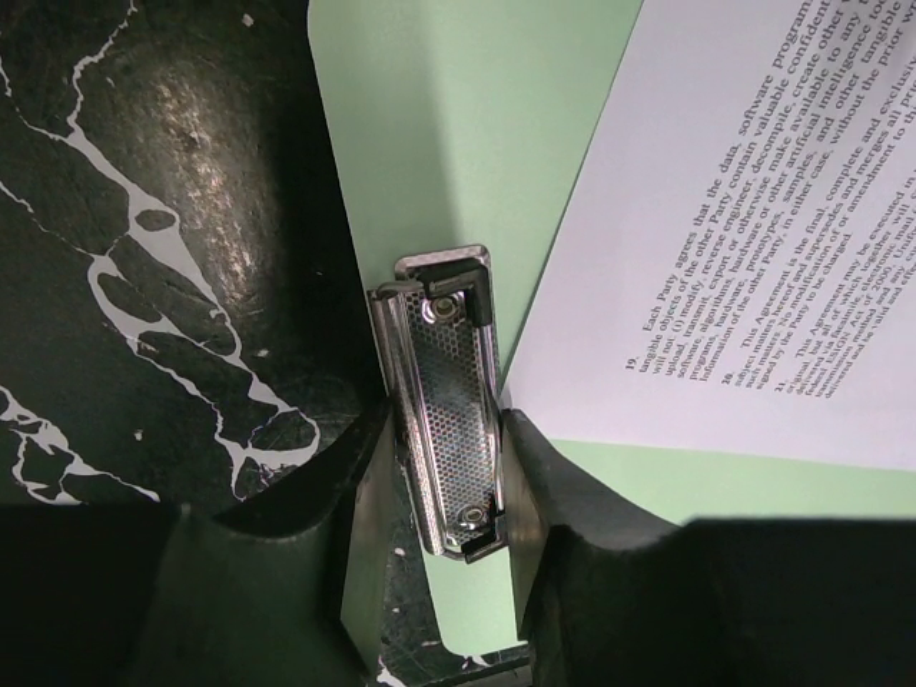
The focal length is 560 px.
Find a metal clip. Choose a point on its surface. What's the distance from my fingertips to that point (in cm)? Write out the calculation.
Where the fingertips would meet: at (453, 421), depth ≈ 14.9 cm
Metal clip: at (434, 325), depth ≈ 12.9 cm
Ahead = object depth - fingertip depth = 12.9 - 14.9 = -2.0 cm
Right of the fingertips ≈ -0.4 cm
Down from the fingertips ≈ -2.5 cm
Distance = √(ahead² + right² + down²) = √((-2.0)² + (-0.4)² + (-2.5)²) = 3.2 cm
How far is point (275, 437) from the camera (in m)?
0.147
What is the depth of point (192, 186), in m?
0.113
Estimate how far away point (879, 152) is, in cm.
13.9
